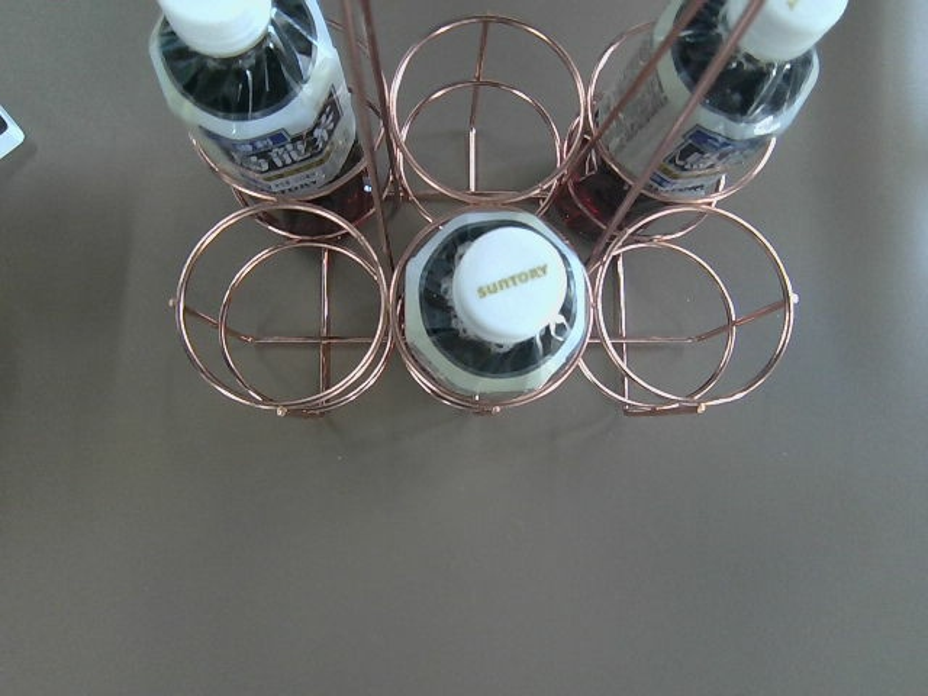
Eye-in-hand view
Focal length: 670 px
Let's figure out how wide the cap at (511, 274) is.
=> I'd put it at 2.9 cm.
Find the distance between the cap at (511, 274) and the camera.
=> Its depth is about 18.1 cm.
